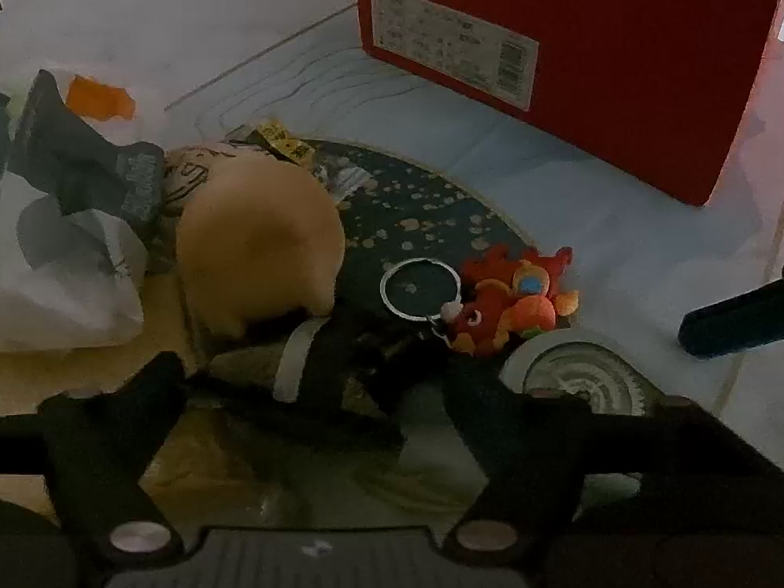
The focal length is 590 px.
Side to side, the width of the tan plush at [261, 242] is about 4.6 cm.
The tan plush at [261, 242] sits 15.1 cm from the camera.
